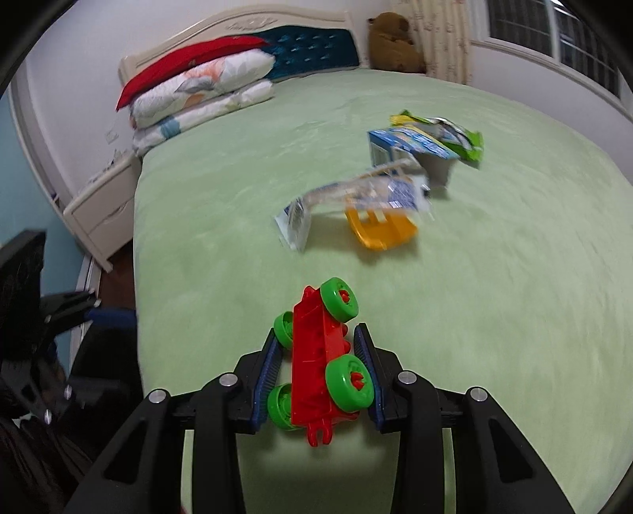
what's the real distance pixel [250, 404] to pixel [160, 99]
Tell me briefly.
About 40.9 inches.

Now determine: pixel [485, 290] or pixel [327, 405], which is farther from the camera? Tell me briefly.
pixel [485, 290]

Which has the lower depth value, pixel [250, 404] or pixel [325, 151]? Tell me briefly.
Pixel [250, 404] is closest.

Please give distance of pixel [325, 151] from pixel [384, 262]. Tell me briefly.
I get 8.5 inches.

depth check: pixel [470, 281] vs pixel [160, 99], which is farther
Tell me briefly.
Pixel [160, 99] is the more distant one.

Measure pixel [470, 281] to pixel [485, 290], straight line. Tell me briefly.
Straight line: 0.5 inches.

